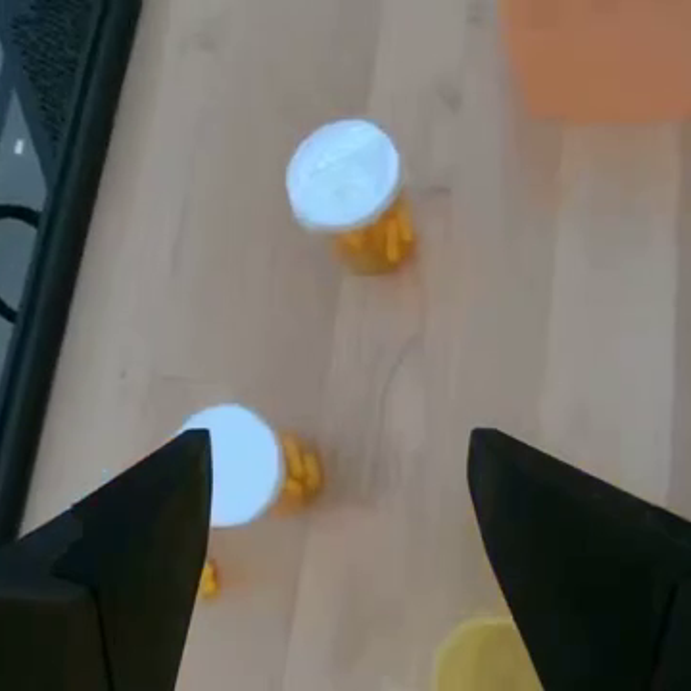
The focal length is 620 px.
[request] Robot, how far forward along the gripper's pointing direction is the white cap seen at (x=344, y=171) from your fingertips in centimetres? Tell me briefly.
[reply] Around 14.9 centimetres to go.
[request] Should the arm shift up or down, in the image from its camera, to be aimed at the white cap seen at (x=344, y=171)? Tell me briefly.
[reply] Up.
